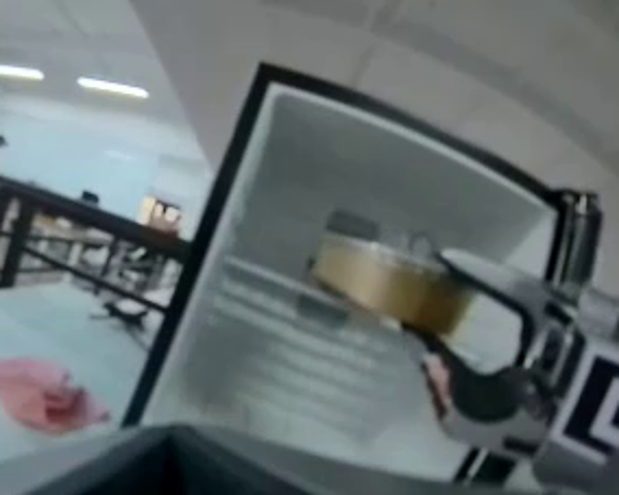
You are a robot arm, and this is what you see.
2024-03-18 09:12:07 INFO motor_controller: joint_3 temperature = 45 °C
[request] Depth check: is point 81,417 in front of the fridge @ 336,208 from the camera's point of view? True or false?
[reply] true
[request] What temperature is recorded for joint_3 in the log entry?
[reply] 45 °C
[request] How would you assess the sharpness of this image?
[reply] The image is rather blurry and lacks fine detail.
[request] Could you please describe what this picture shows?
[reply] The picture shows a tilted view of a gripper holding a round, tan object at an open, fridge-like compartment, with a pink cloth on a pale surface and a room visible to the left.
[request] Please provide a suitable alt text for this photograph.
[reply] A robotic gripper holds a round, yellowish-brown object in front of an open compartment with a pale interior.
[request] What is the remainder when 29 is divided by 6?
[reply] The remainder is 5.
